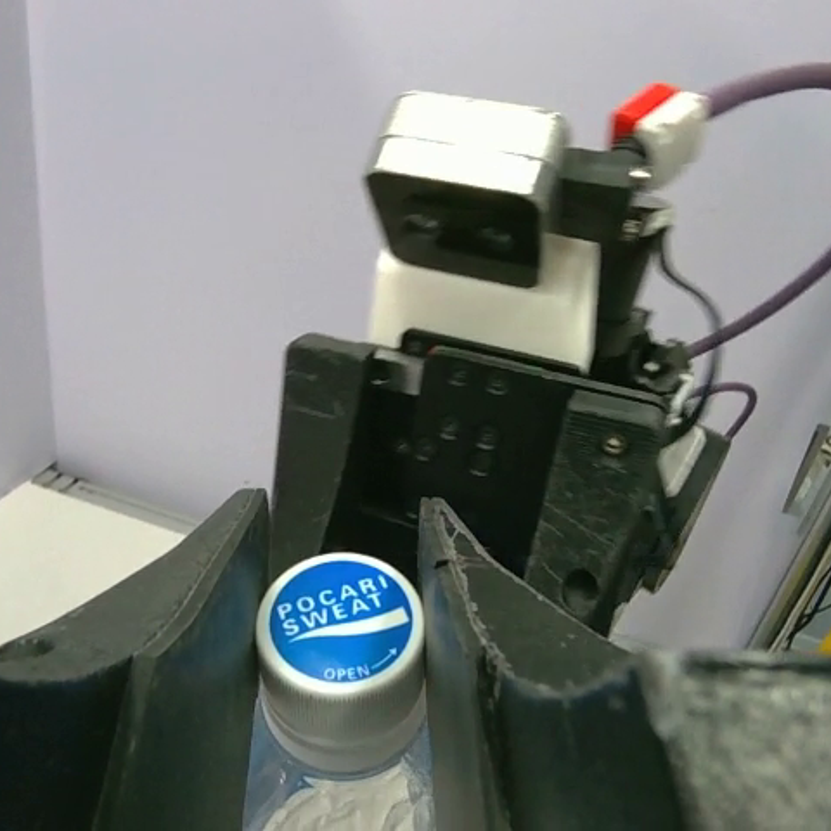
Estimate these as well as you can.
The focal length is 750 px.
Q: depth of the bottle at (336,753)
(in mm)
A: 121 millimetres
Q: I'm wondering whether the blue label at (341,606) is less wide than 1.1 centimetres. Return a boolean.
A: false
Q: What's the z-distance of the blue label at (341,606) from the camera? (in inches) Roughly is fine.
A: 5 inches
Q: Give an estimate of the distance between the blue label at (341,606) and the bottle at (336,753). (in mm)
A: 23 millimetres
